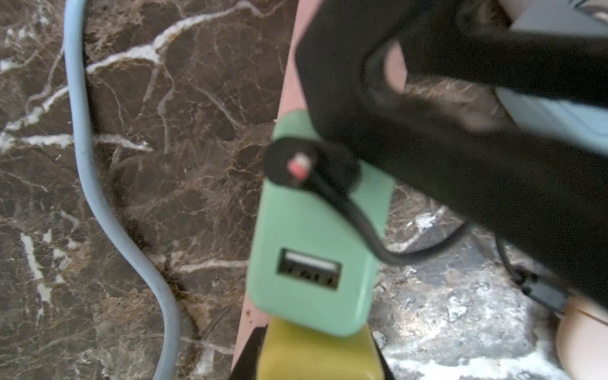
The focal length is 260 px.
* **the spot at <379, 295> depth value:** 12.0 cm
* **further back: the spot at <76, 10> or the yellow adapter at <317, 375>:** the spot at <76, 10>
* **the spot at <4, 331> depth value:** 15.0 cm
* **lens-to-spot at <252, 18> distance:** 12.9 cm
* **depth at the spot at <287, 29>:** 12.7 cm
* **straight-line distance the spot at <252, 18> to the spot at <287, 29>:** 1.9 cm
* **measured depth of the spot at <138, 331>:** 13.8 cm
